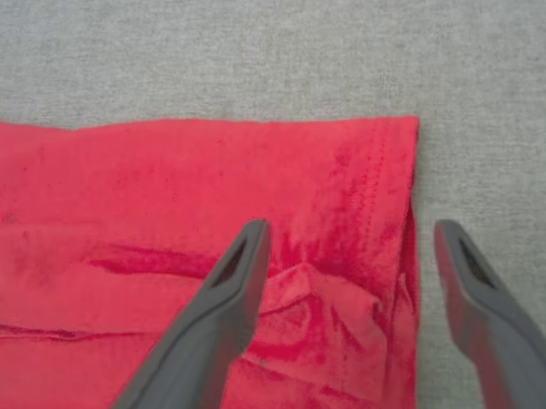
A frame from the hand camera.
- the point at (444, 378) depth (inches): 5.6
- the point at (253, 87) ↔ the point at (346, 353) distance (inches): 4.7
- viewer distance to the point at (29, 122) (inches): 8.8
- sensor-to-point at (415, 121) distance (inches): 6.2
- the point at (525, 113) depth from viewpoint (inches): 5.9
